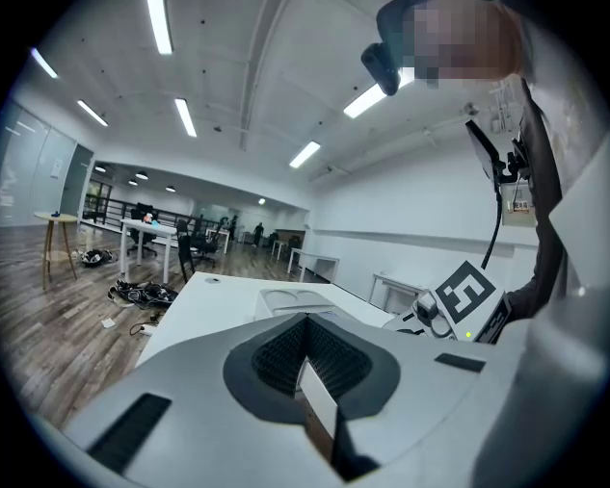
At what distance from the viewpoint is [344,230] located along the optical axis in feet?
11.50

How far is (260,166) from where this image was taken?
13.339 feet

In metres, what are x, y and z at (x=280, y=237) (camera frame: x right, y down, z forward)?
(-0.933, -0.262, 5.597)

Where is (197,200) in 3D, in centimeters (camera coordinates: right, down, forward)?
(-372.7, -149.7, 427.7)

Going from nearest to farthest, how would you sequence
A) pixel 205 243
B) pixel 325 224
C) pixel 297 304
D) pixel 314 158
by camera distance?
pixel 297 304 → pixel 205 243 → pixel 314 158 → pixel 325 224

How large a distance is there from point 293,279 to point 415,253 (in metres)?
2.62

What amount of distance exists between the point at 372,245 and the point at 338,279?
1.22 metres

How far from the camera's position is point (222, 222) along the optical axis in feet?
9.86

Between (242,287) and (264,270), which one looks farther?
(264,270)

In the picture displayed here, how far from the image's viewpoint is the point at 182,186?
12.965 feet

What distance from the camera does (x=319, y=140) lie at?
2.81 meters

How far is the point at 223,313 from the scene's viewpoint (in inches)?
14.11

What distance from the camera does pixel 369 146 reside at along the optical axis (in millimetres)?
2489

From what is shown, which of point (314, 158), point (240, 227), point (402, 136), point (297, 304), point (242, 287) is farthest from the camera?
point (240, 227)

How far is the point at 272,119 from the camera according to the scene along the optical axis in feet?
8.30

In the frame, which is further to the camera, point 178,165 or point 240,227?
point 240,227

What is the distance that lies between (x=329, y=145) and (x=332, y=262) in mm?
2889

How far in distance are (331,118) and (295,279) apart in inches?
140.86

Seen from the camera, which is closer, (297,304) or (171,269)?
(297,304)

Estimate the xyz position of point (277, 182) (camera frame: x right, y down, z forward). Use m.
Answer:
(-0.884, -1.951, 4.363)

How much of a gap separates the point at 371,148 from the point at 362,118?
2.079ft

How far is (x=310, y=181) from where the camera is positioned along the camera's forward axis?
15.274ft

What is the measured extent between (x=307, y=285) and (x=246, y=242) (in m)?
4.96
